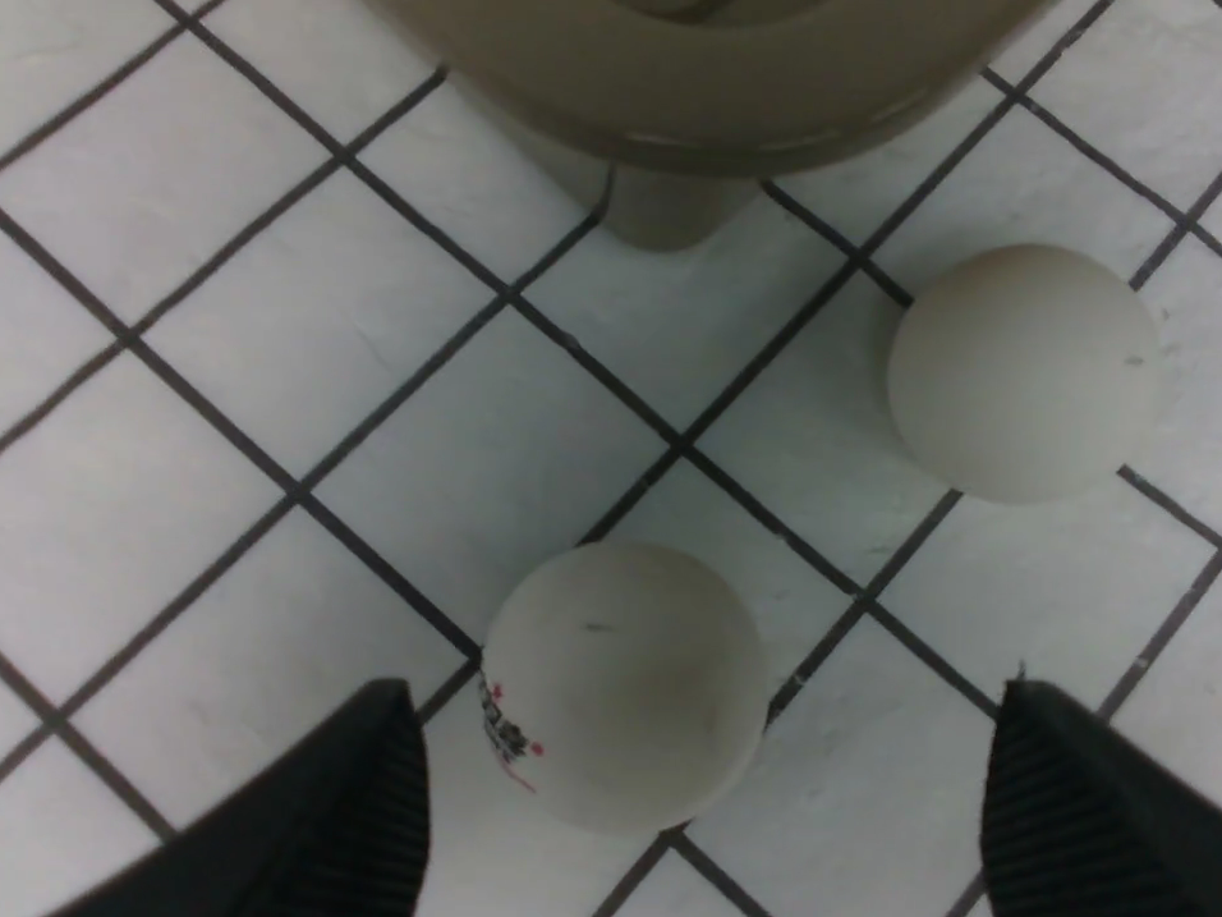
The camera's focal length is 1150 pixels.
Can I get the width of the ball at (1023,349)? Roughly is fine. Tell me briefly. Side to side, the width of the ball at (1023,349) is about 4 centimeters.
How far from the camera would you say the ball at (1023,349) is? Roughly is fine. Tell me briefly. Measured from the camera, the ball at (1023,349) is 17 centimeters away.
